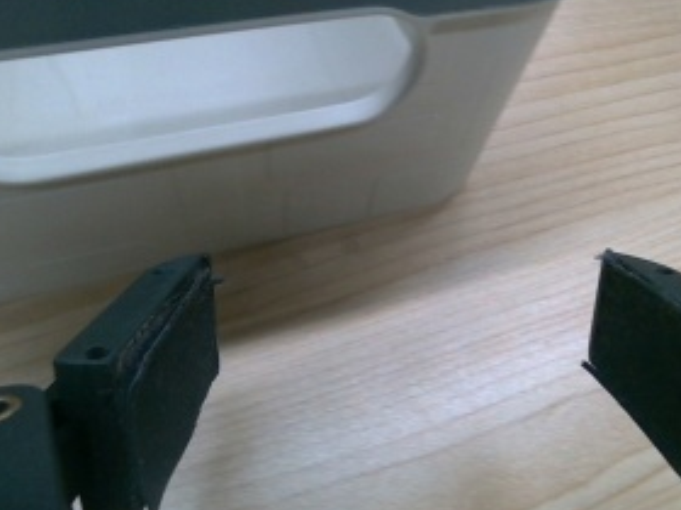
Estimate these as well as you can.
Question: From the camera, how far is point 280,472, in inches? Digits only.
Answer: 4.8

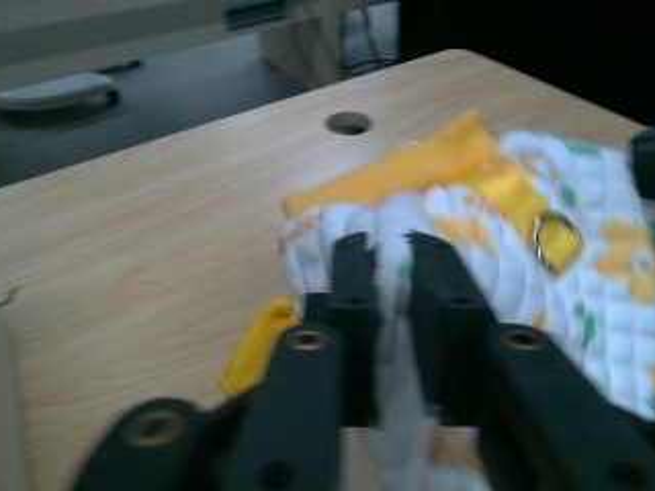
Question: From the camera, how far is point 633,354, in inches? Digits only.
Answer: 5.3

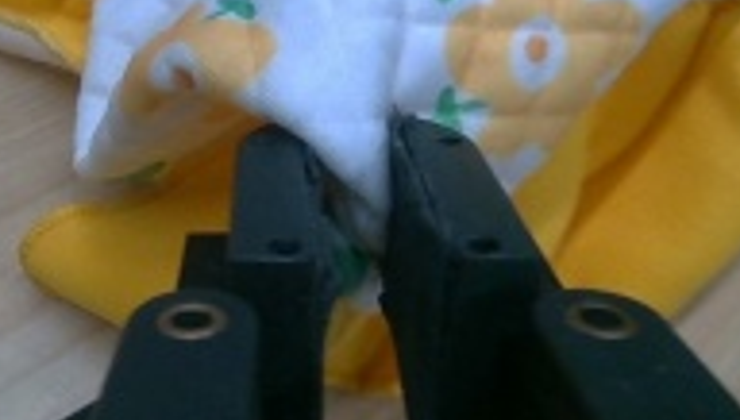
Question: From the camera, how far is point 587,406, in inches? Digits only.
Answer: 2.5

